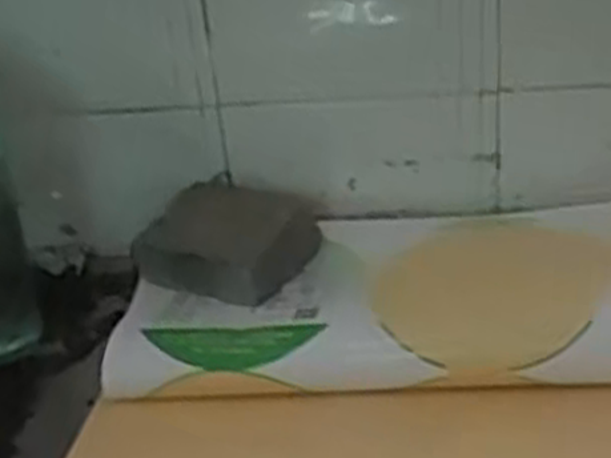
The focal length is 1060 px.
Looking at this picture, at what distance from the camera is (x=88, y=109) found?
2.545 ft

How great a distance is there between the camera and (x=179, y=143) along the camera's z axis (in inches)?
31.70

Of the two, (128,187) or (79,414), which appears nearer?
(79,414)

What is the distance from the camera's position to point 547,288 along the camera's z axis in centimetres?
67.5

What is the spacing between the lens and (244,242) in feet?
2.411

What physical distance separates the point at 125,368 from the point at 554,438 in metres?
0.269

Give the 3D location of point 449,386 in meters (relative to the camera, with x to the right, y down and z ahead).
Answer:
(0.088, 0.096, 0.641)

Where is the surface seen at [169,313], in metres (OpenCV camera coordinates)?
(-0.092, 0.057, 0.715)

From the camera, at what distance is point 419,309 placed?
0.693 metres

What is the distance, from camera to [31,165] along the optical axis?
82.0 centimetres

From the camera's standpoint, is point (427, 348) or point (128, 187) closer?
point (427, 348)

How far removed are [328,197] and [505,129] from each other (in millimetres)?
143

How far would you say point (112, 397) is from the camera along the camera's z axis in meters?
0.663

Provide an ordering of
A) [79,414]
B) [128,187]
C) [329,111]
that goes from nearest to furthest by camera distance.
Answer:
[79,414] < [329,111] < [128,187]

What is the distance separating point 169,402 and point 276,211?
160mm

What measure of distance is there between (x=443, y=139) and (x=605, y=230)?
0.431ft

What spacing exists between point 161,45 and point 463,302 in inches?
10.67

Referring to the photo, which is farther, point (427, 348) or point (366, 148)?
point (366, 148)

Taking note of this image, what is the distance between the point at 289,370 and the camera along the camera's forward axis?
658 mm

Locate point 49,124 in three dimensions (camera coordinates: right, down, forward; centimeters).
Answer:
(-19.1, -7.8, 79.4)

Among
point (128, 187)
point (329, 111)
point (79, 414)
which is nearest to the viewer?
point (79, 414)

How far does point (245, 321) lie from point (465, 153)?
8.23 inches

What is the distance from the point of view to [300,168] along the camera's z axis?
2.578 ft
